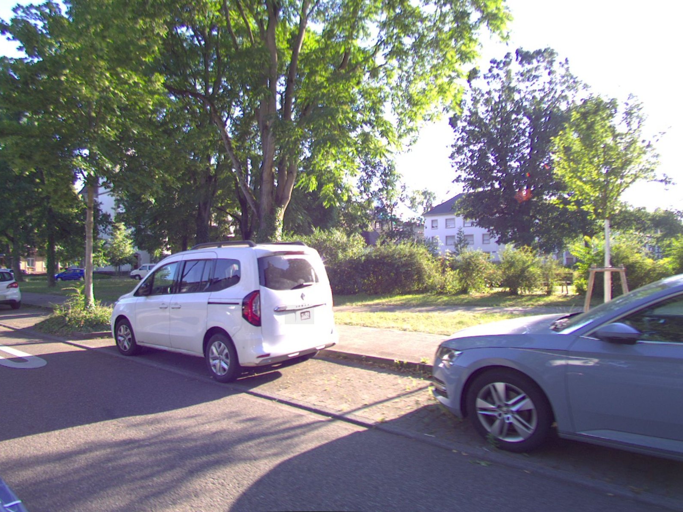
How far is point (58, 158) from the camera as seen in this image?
398 inches

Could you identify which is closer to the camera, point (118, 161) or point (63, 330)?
point (63, 330)

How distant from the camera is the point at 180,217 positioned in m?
31.2

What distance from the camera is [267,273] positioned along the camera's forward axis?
5428 millimetres

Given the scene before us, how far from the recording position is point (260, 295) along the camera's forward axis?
5291 millimetres

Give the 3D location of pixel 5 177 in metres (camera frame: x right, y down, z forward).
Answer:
(-18.86, -4.26, 22.76)

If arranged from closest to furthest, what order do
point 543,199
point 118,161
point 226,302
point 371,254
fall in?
point 226,302 < point 118,161 < point 371,254 < point 543,199

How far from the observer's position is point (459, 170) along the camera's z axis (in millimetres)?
61973

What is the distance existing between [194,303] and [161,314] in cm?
87

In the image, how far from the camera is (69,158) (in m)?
10.7

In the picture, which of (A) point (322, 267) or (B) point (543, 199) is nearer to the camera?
(A) point (322, 267)

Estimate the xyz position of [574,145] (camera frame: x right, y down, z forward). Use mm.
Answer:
(5379, -2499, 10225)

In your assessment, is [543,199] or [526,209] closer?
[526,209]

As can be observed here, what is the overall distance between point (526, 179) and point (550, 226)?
6.51m

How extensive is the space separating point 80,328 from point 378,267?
10805 millimetres

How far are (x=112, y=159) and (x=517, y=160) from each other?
153ft

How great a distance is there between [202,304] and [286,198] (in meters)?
13.8

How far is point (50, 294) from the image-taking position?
2091 centimetres

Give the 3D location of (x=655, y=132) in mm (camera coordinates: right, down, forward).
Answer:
(6401, -2449, 9107)

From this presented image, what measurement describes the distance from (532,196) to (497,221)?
4.95 meters

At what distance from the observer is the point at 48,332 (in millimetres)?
9650

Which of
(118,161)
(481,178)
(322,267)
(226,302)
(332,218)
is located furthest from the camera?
(481,178)

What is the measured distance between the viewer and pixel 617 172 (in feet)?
29.1
